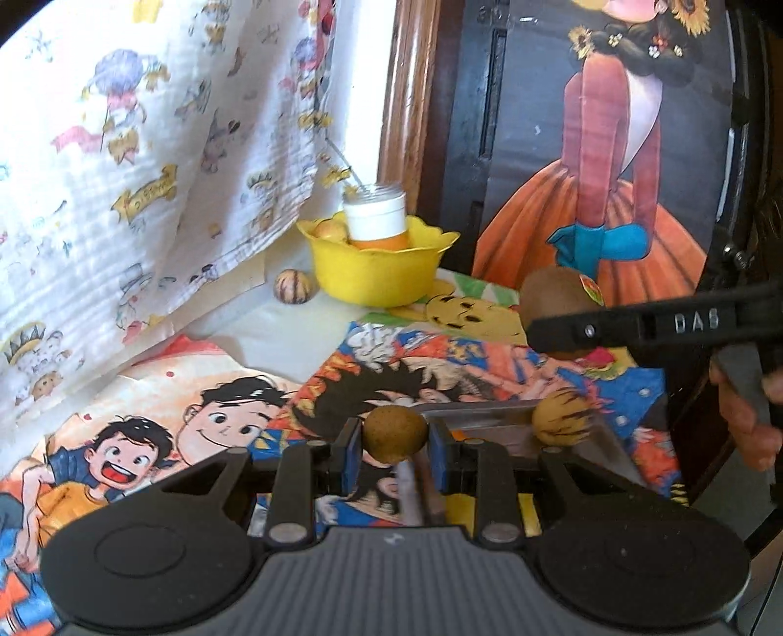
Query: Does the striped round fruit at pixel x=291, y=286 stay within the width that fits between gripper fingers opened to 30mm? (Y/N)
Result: N
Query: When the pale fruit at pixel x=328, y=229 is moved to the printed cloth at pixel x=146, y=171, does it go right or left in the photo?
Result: Left
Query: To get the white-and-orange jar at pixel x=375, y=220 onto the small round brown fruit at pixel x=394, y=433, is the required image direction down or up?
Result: Down
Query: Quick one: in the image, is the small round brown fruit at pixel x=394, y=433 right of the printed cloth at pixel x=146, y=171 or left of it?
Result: Right
